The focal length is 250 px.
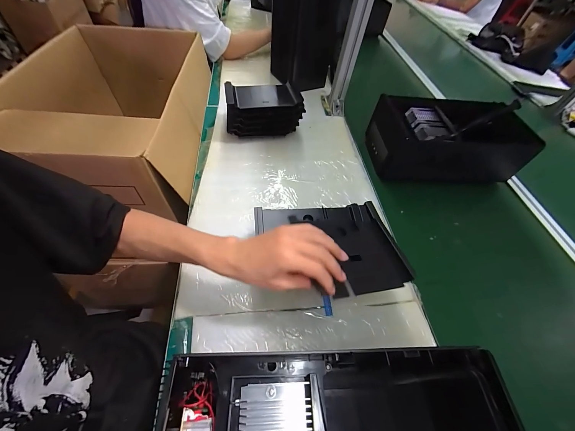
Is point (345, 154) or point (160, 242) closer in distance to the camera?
point (160, 242)

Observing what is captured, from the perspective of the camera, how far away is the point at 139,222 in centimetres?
35.9

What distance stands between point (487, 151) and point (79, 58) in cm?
127.4

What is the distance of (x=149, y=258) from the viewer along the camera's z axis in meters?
0.356

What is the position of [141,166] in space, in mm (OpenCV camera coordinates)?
(-276, -92, 471)

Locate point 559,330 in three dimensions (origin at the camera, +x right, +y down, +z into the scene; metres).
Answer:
(0.480, 0.203, 0.439)

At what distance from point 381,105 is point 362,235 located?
412 mm

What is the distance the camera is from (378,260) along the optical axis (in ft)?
1.274

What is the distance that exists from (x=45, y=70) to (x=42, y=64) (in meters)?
0.019

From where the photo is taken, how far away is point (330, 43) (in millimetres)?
1198

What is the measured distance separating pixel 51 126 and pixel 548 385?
1.113 metres

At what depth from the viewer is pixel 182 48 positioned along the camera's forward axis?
0.827 meters

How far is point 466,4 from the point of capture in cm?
176.8

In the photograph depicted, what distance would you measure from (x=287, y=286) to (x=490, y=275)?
0.463 m

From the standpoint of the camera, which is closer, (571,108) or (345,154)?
(345,154)

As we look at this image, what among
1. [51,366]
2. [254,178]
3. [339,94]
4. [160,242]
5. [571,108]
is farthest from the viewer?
[571,108]

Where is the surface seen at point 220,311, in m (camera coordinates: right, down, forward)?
(-0.113, 0.163, 0.421)

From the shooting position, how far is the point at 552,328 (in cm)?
44.1

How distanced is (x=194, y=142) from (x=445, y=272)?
697 mm

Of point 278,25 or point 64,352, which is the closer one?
point 64,352

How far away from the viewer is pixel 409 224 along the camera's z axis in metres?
0.583

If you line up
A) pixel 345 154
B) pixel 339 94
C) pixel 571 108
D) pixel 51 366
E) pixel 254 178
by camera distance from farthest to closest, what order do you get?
pixel 571 108 > pixel 339 94 > pixel 345 154 > pixel 254 178 > pixel 51 366

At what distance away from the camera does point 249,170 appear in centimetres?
62.4
